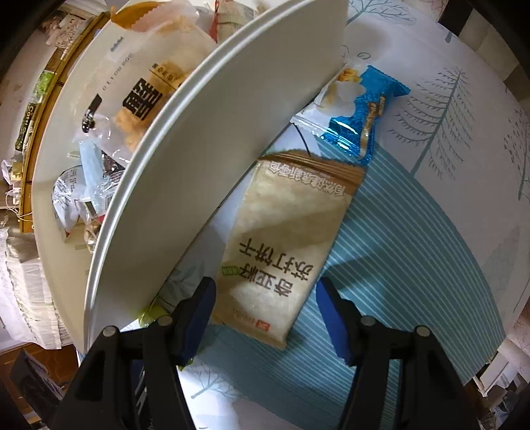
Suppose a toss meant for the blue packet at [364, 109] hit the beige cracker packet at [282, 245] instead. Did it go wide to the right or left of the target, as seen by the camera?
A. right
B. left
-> B
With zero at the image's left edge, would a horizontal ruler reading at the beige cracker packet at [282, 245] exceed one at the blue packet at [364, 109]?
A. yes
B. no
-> B
